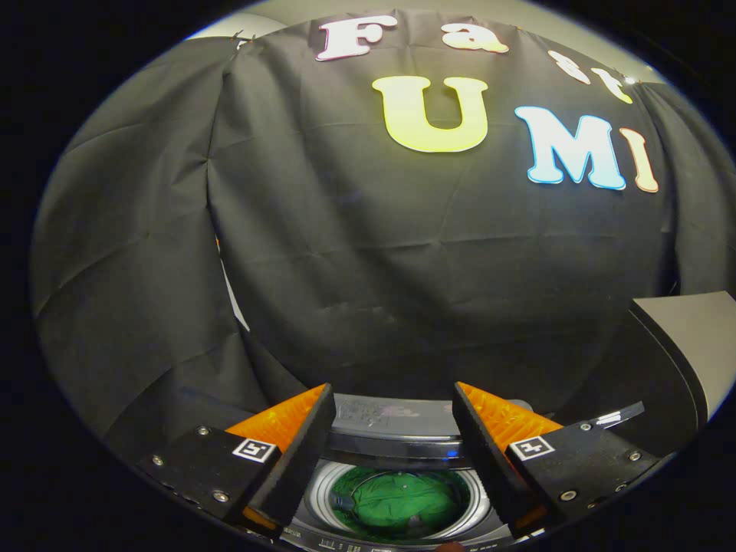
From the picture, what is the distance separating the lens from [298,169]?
0.582 m

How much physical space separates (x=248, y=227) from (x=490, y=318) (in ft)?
2.457

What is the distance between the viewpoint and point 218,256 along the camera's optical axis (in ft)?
1.960

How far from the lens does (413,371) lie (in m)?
0.756

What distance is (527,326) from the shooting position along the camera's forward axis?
26.28 inches

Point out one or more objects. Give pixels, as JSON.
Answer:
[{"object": "green clothes", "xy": [399, 502]}, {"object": "washing machine", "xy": [392, 429]}]

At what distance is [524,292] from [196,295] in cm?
90.8

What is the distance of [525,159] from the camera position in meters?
0.531

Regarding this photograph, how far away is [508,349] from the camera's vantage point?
703mm

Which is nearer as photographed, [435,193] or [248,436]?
[248,436]

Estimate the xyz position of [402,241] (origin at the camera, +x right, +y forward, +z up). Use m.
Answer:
(0.087, 0.641, 0.104)

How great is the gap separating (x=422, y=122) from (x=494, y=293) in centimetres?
59.4

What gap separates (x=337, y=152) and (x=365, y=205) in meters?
0.185

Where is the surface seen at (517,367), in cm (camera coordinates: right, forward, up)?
(52.1, 72.2, -37.4)

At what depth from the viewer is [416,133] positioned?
562 mm

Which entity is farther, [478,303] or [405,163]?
[478,303]

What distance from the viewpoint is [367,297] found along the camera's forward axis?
0.693m

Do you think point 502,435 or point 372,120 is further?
point 372,120
